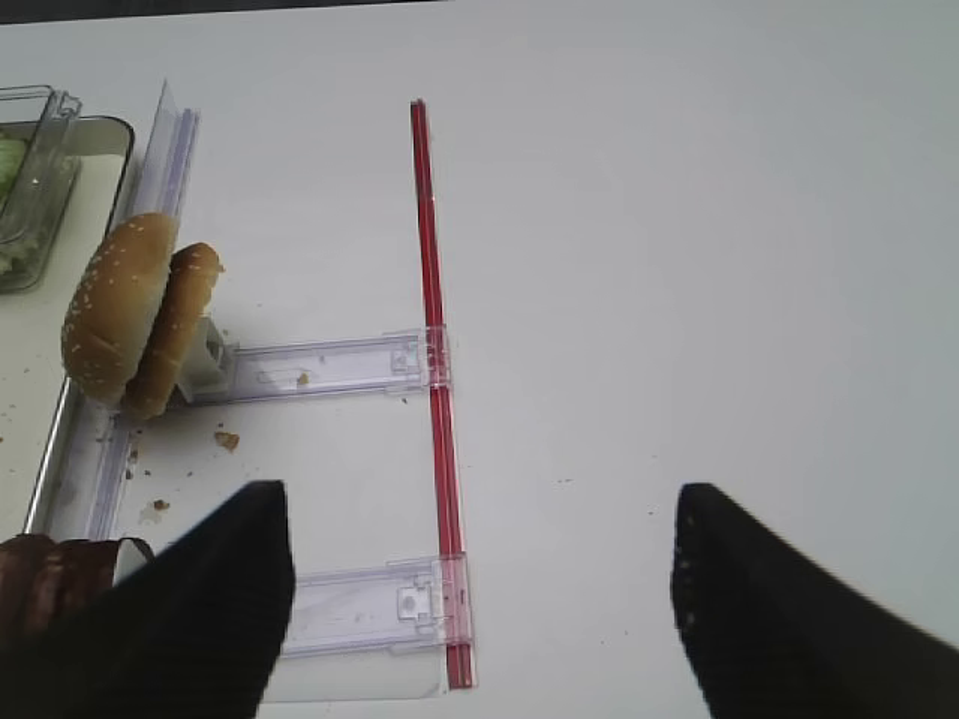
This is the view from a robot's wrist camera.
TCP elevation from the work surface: 8.7 inches.
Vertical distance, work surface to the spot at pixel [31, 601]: 2.4 inches.
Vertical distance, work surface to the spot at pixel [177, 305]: 3.2 inches.
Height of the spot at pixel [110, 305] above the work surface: 4.0 inches.
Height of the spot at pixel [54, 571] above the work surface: 2.3 inches.
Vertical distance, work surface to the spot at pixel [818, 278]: 0.0 inches.
